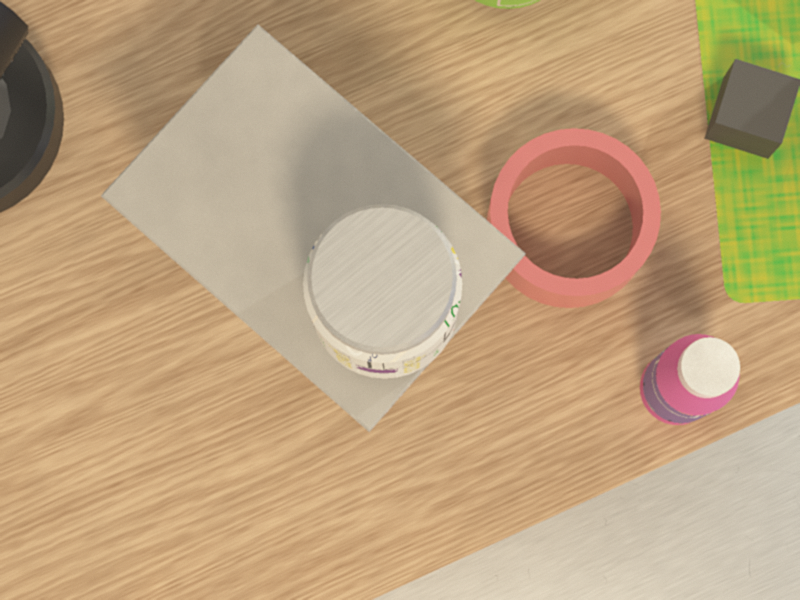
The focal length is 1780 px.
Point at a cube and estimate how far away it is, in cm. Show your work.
Pixel: (752, 109)
Endpoints: (740, 149), (766, 68)
Apparent size = √((766 - 740)² + (149 - 68)²) = 85 px
True size ≈ 5.0 cm
Depth = focal length · true size / apparent size = 1780 · 5.0 / 85 = 104.7 cm
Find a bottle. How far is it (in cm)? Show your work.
Pixel: (690, 379)
Endpoints: (672, 344), (707, 414)
Apparent size = √((707 - 672)² + (414 - 344)²) = 78 px
True size ≈ 4.1 cm
Depth = focal length · true size / apparent size = 1780 · 4.1 / 78 = 93.6 cm
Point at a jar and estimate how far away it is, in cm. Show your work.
Pixel: (383, 290)
Endpoints: (312, 321), (457, 259)
Apparent size = √((457 - 312)² + (321 - 259)²) = 158 px
True size ≈ 7.2 cm
Depth = focal length · true size / apparent size = 1780 · 7.2 / 158 = 81.1 cm
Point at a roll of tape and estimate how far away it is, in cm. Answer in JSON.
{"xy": [611, 166], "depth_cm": 101.9}
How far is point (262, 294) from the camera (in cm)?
88.7
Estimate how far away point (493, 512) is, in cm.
101.9
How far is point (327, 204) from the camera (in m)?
0.893
